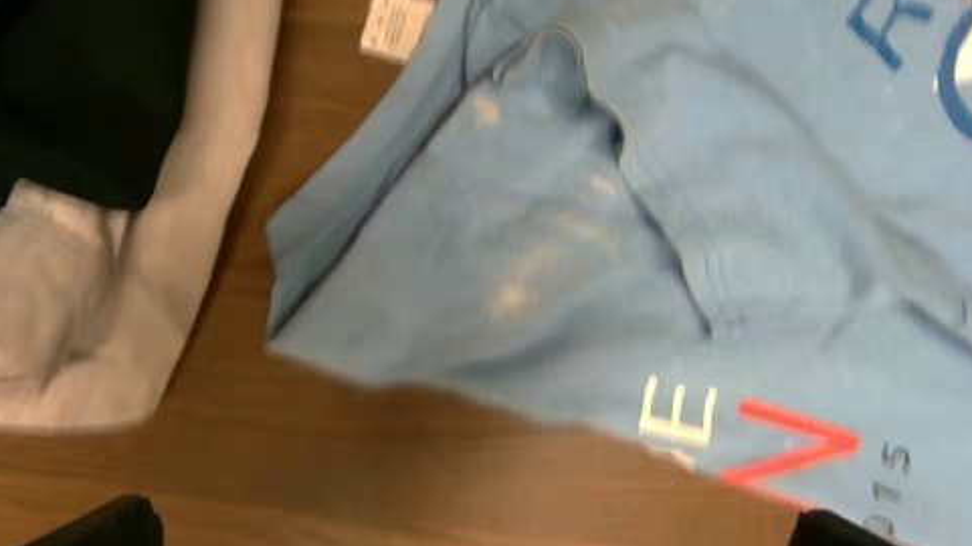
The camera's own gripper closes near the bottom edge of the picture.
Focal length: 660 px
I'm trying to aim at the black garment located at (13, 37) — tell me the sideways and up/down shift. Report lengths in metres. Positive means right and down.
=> [-0.115, -0.060]
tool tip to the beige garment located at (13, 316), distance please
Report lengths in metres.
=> 0.154
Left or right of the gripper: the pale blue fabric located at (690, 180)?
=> right
